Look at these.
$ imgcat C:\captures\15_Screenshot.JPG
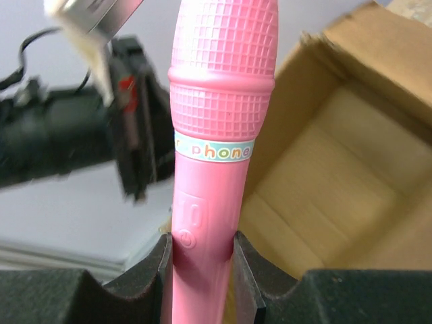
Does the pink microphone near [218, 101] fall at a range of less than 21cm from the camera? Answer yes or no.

yes

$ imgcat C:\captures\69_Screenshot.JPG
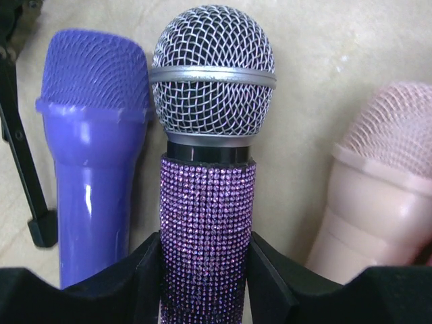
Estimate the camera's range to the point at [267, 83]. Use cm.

10.4cm

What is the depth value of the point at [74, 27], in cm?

15.5cm

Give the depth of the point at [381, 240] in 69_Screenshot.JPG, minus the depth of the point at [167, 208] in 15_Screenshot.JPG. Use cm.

-52.8cm

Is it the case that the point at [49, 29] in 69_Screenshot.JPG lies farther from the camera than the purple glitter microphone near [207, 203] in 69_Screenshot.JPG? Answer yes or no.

yes

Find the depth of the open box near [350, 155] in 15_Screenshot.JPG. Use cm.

33.7cm

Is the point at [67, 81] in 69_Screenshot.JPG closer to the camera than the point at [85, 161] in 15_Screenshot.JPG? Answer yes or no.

yes

